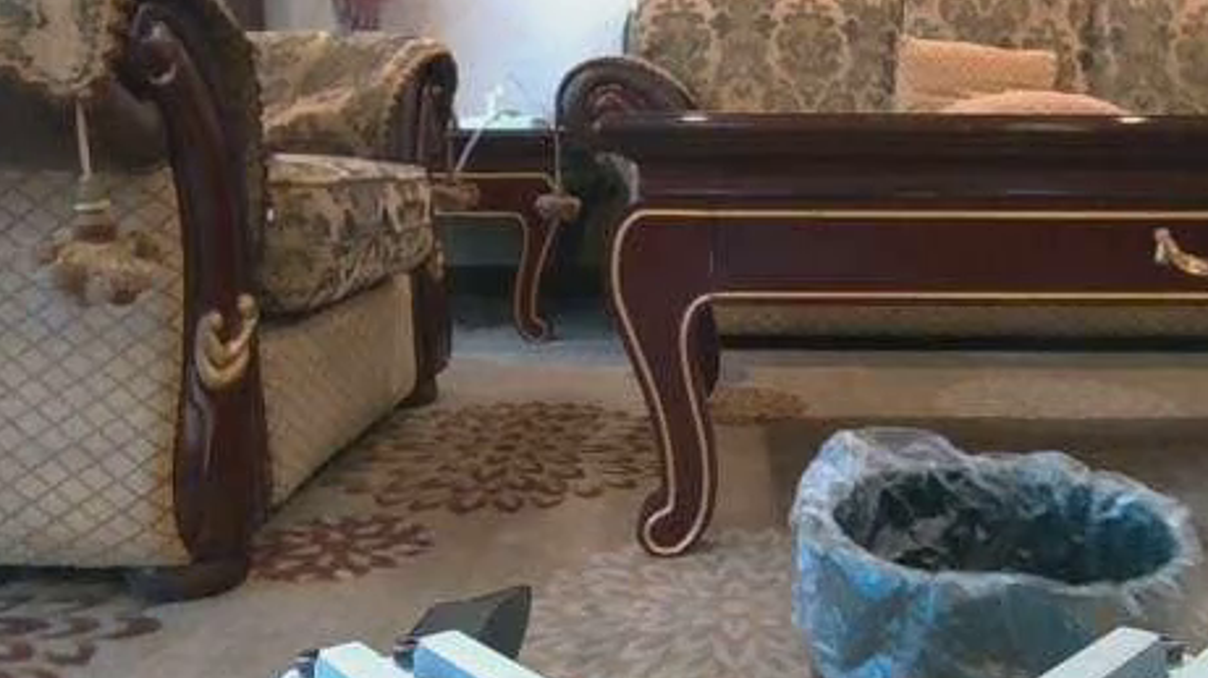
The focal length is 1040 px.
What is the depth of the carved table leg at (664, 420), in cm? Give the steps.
Physical span ≈ 39.8 cm
Edges: (658, 217), (668, 552)
Span in pixels = √((668 - 658)² + (552 - 217)²) = 335 px
Distance = focal length · physical span / span in pixels = 1040 · 39.8 / 335 = 123.6 cm
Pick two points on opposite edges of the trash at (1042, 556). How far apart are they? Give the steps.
Physical span ≈ 22.6 cm
Edges: (798, 563), (1202, 552)
Span in pixels = √((1202 - 798)² + (563 - 552)²) = 404 px
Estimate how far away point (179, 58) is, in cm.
98.4
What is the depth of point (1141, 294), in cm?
117.3
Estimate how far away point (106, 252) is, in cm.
85.6
